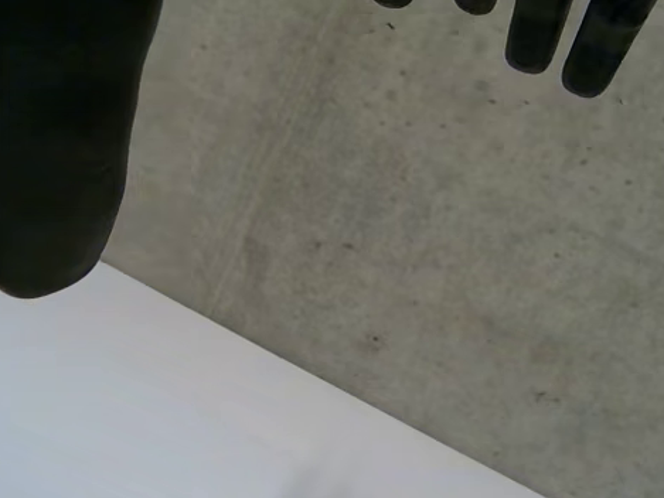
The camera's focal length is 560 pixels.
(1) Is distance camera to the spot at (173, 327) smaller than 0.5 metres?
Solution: no
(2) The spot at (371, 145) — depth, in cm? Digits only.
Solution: 65.3
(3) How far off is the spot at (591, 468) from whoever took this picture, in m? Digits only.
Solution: 0.633
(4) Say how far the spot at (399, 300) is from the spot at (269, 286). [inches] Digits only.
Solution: 6.6
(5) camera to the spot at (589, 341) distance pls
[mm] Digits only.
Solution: 614
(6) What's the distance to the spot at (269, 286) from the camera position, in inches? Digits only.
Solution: 28.2
